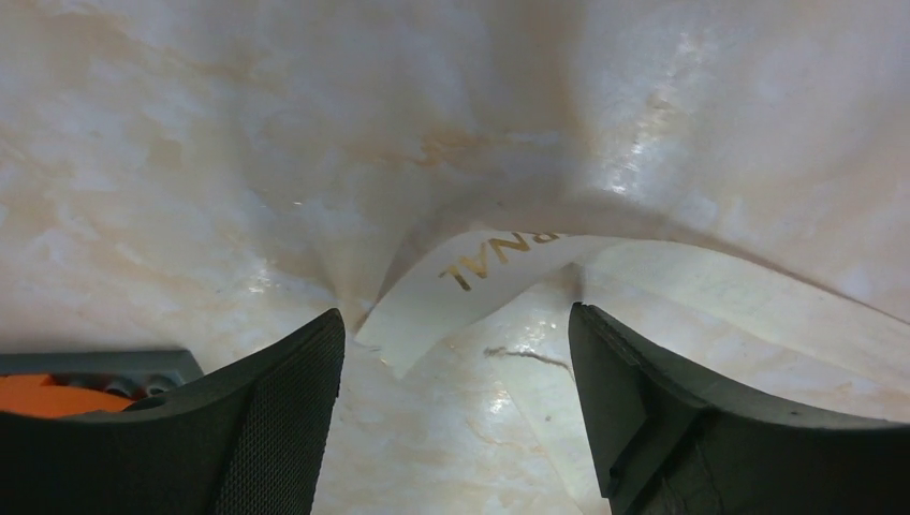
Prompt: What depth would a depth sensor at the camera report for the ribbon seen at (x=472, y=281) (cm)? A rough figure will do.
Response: About 15 centimeters

